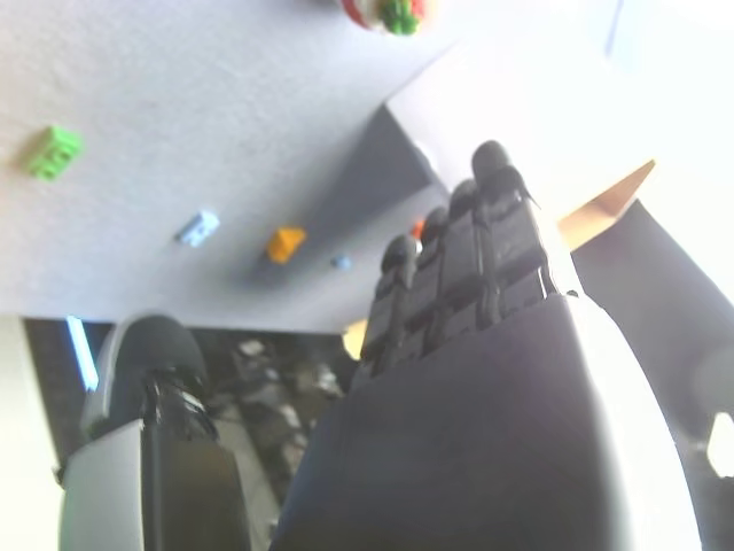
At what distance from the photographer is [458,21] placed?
0.288 meters

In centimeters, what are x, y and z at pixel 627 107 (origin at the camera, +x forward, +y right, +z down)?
(25.9, 16.3, -12.8)

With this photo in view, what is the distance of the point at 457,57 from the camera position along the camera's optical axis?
0.994ft

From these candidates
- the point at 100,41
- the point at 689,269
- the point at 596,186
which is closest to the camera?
the point at 100,41

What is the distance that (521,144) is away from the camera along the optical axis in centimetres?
27.6

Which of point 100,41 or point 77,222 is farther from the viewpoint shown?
point 77,222

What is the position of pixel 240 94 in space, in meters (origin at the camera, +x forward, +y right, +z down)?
(0.250, -0.101, -0.132)

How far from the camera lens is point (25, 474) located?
0.440 m

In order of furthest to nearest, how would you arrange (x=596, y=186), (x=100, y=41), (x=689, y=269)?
(x=689, y=269), (x=596, y=186), (x=100, y=41)

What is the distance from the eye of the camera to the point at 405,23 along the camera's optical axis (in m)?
0.188

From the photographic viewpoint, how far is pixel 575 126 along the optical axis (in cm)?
26.6

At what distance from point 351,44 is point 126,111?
14.9 centimetres

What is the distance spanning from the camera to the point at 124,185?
263mm

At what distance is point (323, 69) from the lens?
0.266 metres

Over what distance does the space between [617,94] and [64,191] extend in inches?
14.93

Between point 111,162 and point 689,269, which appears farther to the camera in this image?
point 689,269

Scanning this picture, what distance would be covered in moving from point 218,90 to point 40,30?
8.9 centimetres

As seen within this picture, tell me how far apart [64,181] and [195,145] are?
0.083m

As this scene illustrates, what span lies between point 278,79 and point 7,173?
0.561ft

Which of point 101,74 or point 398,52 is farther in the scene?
point 398,52

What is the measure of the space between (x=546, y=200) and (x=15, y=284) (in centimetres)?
40.5

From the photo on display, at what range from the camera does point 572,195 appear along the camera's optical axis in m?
0.260

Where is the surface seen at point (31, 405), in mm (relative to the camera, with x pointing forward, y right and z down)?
(481, -471, 147)
